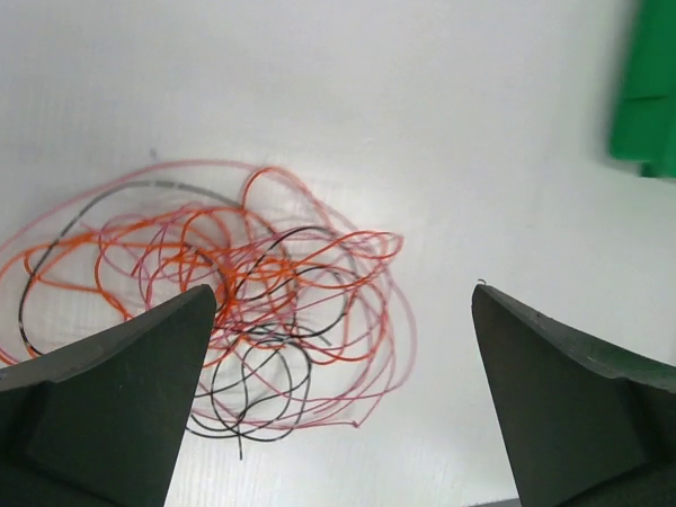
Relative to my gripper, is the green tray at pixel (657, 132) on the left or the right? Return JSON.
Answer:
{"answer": "right"}
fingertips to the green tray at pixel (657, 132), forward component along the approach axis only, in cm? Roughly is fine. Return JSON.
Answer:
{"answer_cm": 21}
